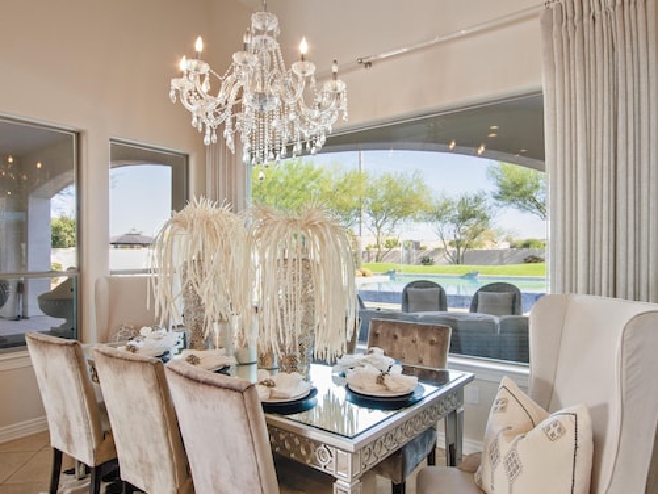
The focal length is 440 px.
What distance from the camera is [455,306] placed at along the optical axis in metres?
3.35

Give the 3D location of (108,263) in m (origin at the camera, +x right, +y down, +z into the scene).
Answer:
(-2.00, 0.15, 3.96)

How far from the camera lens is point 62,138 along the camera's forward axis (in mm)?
3750

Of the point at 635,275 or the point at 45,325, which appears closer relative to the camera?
the point at 635,275

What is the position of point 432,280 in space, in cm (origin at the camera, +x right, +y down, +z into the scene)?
(83, 27, 348)

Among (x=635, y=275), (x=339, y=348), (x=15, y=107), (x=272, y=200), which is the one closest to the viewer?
(x=339, y=348)

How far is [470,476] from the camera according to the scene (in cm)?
169

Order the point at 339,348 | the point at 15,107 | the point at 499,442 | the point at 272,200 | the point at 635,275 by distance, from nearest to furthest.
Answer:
the point at 499,442 < the point at 339,348 < the point at 635,275 < the point at 15,107 < the point at 272,200

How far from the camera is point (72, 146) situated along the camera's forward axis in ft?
12.5

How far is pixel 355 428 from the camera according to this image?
1467mm

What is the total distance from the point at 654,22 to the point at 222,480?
303 centimetres

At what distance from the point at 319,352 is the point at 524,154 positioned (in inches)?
80.0

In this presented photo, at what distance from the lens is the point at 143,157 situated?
4.41 meters

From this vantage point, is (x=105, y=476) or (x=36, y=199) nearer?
(x=105, y=476)

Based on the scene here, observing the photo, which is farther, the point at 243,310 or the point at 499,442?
the point at 243,310

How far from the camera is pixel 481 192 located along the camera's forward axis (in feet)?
10.6

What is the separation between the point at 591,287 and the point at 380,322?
122 cm

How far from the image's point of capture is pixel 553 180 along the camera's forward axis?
2648 millimetres

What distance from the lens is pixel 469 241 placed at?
328cm

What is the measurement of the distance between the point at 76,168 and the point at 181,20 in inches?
75.3

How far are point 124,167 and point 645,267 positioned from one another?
421 centimetres

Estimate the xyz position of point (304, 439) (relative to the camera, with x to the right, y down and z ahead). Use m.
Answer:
(-0.09, 0.68, 1.52)

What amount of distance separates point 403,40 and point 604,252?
2.16 m
